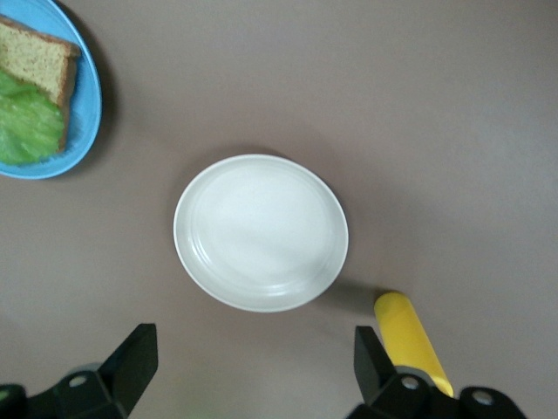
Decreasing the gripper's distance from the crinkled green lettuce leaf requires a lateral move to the left.
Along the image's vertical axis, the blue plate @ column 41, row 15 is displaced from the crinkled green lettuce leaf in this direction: up.
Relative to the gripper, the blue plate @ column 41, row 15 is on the left.
